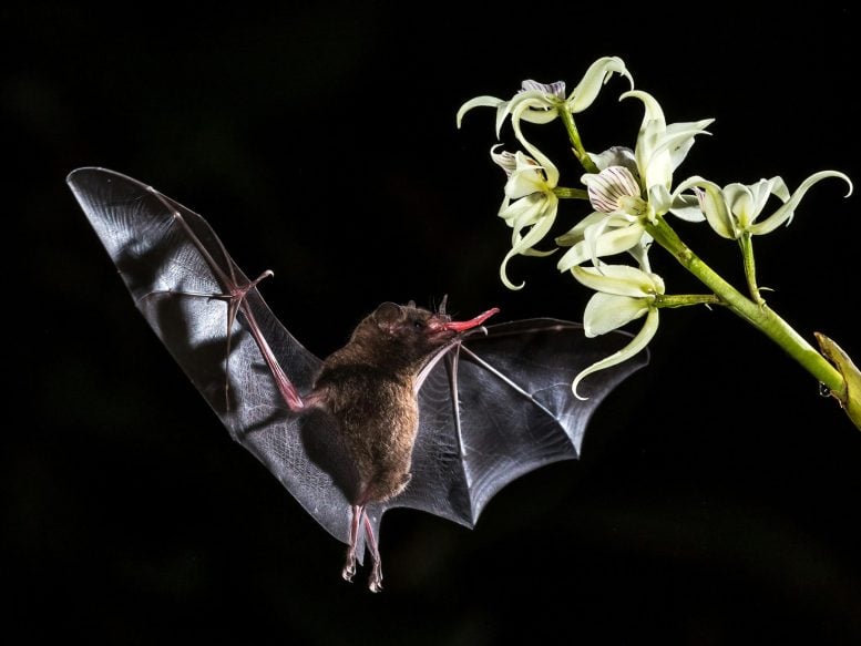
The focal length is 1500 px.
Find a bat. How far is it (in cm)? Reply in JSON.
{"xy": [368, 389], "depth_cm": 46.1}
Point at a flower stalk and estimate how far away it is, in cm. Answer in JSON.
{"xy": [646, 223], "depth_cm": 39.4}
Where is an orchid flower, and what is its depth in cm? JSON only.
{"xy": [634, 187], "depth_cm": 39.2}
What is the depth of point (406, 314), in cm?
45.9
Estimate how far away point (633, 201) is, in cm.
39.2
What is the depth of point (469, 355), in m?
0.509
